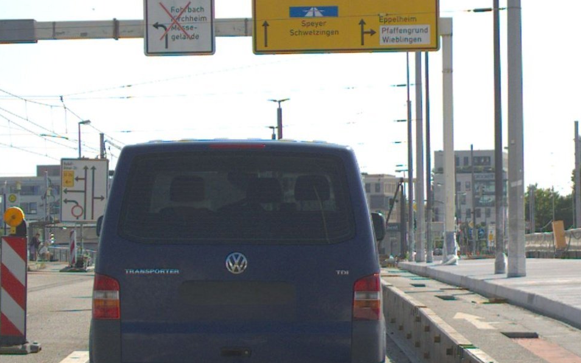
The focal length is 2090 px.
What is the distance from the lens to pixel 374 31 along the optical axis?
213 ft

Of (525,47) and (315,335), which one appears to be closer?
(315,335)

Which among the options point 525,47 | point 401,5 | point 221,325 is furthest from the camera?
point 401,5

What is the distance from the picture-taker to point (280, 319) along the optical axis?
12291mm

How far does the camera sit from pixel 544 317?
30.2 m

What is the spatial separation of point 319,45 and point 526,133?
21.8 meters

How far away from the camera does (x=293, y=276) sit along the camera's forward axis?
12.3 m

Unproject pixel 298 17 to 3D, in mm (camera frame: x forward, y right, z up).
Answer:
(65023, 233, 5063)

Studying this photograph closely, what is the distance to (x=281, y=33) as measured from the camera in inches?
2559

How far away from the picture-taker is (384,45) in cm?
6495

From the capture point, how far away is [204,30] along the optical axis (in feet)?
214

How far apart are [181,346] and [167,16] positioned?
2096 inches

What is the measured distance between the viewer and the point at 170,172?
12.4 meters

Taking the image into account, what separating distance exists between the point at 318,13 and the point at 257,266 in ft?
174

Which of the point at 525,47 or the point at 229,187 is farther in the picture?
the point at 525,47

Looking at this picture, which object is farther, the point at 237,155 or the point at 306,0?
the point at 306,0

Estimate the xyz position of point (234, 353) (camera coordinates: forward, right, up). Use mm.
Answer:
(12272, -327, -1008)

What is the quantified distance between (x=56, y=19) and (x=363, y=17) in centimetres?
959

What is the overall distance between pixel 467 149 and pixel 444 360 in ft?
153

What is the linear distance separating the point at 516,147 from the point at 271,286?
35990 millimetres

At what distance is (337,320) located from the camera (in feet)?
40.5

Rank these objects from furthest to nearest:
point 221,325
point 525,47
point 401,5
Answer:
1. point 401,5
2. point 525,47
3. point 221,325

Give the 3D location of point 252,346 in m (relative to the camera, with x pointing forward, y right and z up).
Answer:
(12.29, -0.22, -0.97)
